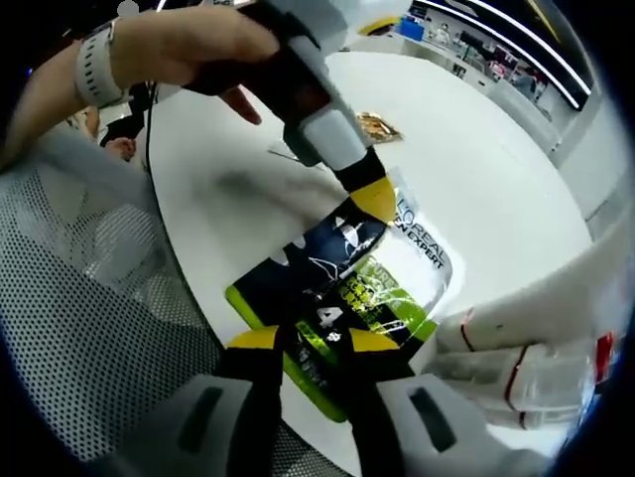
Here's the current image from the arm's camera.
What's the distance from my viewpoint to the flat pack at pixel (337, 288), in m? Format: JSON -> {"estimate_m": 0.130}
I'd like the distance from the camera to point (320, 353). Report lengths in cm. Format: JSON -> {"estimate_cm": 11.1}
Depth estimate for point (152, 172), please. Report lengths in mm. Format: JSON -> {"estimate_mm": 179}
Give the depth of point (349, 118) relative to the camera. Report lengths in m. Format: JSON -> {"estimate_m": 0.085}
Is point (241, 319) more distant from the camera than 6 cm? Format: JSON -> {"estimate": true}
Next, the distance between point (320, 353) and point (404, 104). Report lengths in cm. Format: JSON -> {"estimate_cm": 36.8}
